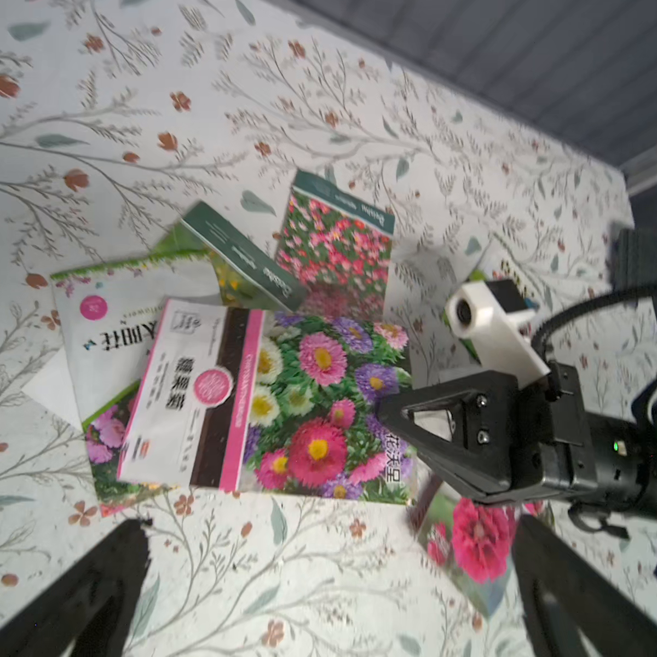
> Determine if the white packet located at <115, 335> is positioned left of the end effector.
yes
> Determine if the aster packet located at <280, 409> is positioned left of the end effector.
yes
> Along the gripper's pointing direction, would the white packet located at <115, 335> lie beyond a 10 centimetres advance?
yes
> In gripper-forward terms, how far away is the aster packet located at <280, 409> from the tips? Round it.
About 5 inches, forward only.
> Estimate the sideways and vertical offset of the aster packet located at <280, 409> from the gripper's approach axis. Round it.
It's 1 inch left and 2 inches down.
